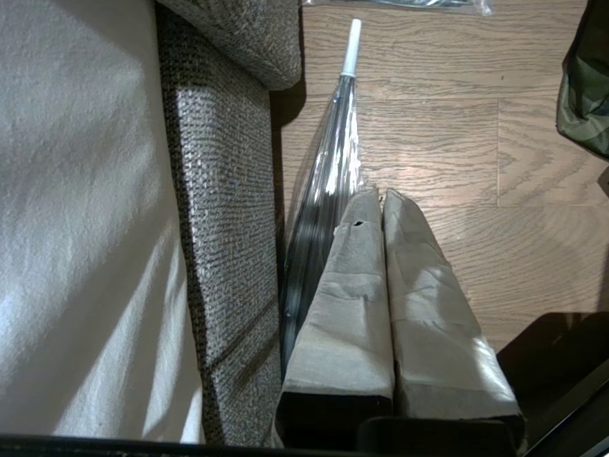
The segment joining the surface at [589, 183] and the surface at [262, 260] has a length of 41 cm.
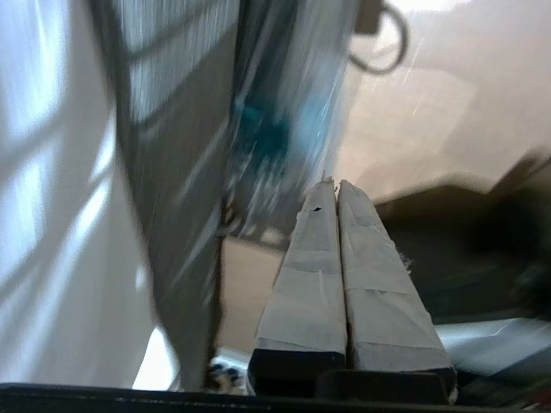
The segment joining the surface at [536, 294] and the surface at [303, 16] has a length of 36 cm.
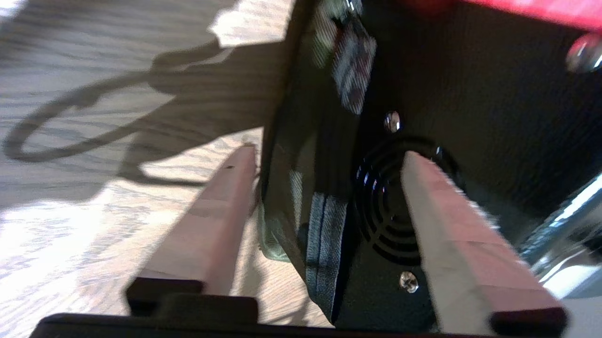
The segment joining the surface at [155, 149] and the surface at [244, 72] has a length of 7 cm.
